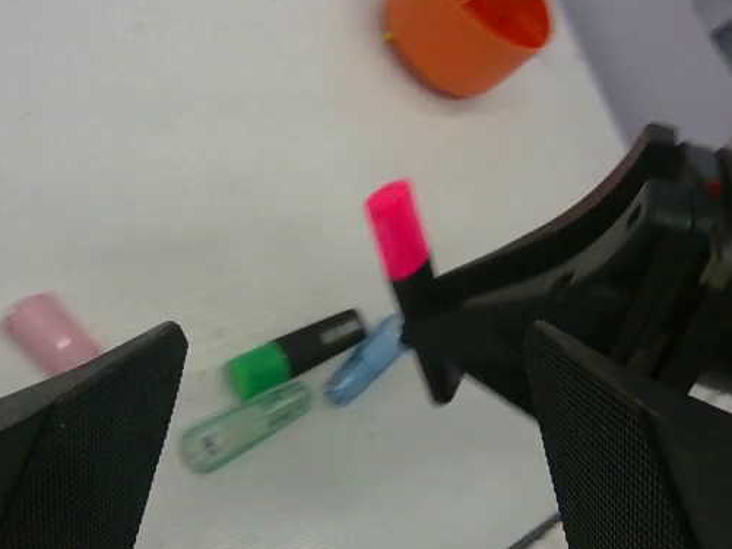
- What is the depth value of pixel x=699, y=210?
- roughly 163mm
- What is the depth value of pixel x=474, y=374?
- roughly 231mm
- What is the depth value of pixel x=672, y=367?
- roughly 178mm
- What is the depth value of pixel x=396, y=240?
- roughly 218mm
